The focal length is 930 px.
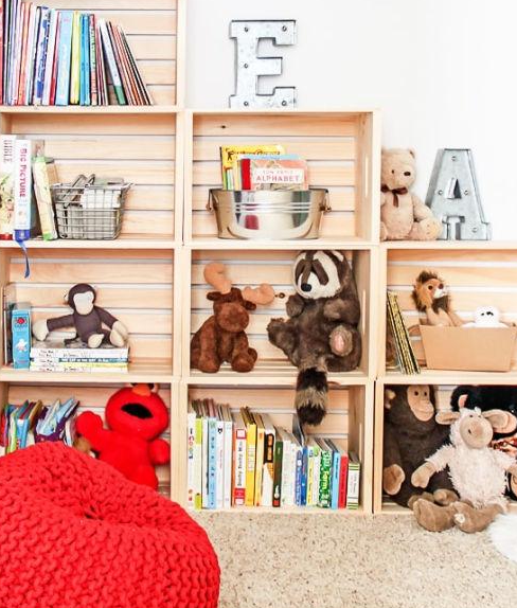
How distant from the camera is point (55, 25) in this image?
237 cm

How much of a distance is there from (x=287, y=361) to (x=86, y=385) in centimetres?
58

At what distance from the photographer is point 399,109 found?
262 centimetres

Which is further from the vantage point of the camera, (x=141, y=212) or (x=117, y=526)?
(x=141, y=212)

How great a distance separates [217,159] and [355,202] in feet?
1.35

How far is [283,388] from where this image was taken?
8.76 feet

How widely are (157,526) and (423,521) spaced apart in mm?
860

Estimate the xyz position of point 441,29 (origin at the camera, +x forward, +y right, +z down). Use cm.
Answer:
(261, 52, -78)

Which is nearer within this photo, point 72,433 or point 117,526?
point 117,526

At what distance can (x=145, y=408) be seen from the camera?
2.52 m

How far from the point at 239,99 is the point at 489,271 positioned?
0.87 meters

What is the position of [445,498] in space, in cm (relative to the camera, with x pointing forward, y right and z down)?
(244, 49, 51)

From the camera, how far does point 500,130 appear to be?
2636 millimetres

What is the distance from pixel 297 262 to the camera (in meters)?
2.55

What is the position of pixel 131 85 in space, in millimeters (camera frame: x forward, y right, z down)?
(2404, -328, -567)

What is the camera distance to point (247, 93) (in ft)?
8.41

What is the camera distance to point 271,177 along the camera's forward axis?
95.7 inches

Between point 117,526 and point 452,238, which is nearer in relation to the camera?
point 117,526

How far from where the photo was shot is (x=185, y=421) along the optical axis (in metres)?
2.43

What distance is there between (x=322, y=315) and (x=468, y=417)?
0.48 m

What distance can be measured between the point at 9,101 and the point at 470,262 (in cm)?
134
